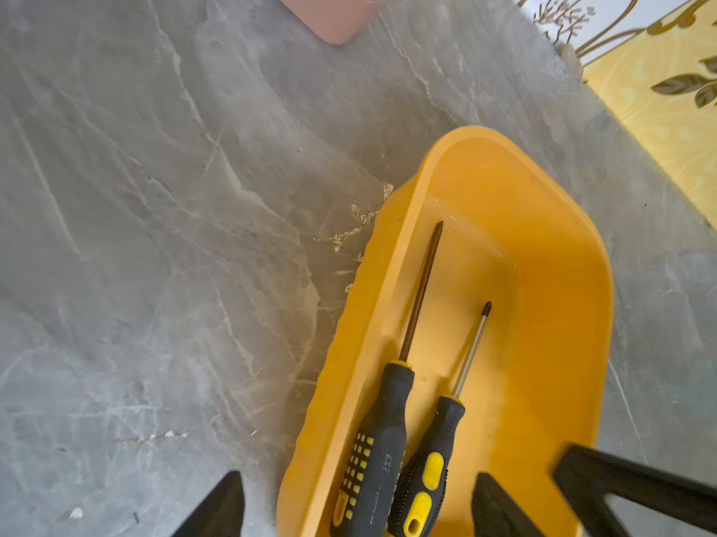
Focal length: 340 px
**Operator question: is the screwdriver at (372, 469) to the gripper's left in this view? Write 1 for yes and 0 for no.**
0

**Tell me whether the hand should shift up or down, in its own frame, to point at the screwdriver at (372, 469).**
Go down.

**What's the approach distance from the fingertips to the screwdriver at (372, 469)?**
Still 0.061 m.

